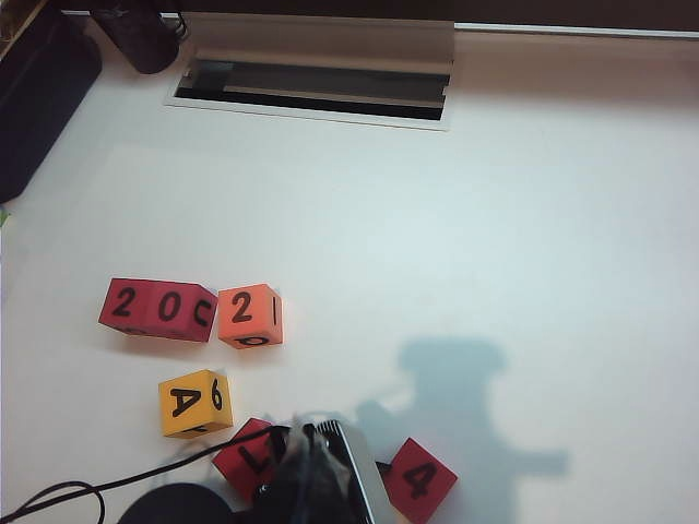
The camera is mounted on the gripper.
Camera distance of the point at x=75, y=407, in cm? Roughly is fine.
About 54cm from the camera.
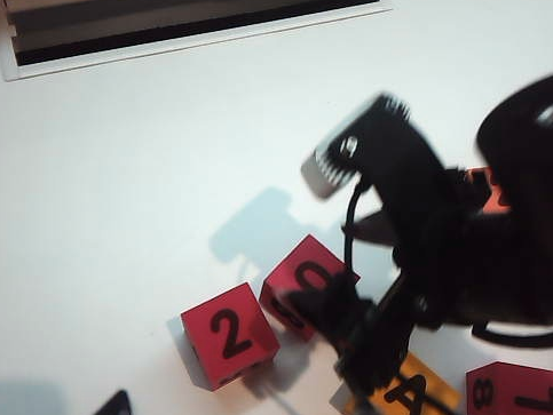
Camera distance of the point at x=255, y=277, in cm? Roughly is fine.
About 42cm from the camera.
